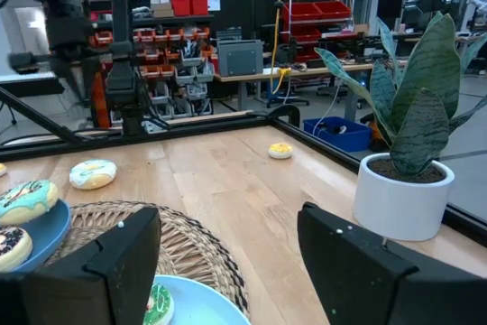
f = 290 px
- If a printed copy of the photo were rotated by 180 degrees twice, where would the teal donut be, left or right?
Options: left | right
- left
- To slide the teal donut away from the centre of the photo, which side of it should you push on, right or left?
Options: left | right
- right
